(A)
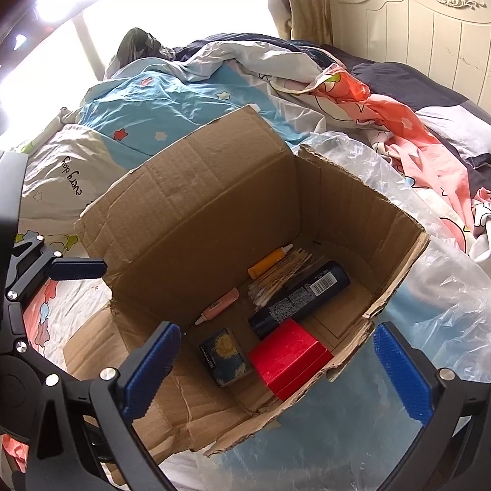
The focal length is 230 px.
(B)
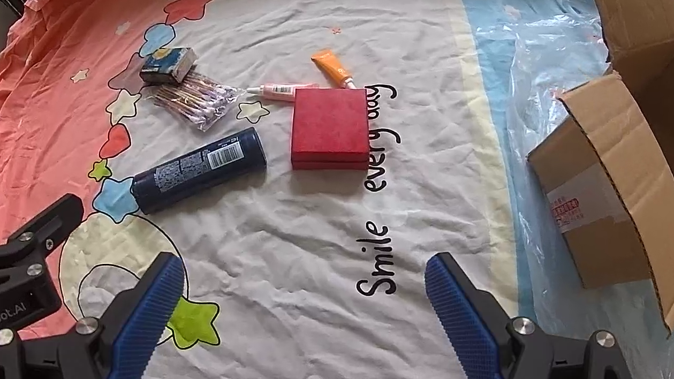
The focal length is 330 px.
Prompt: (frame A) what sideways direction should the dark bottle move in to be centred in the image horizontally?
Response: left

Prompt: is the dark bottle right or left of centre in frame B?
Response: left

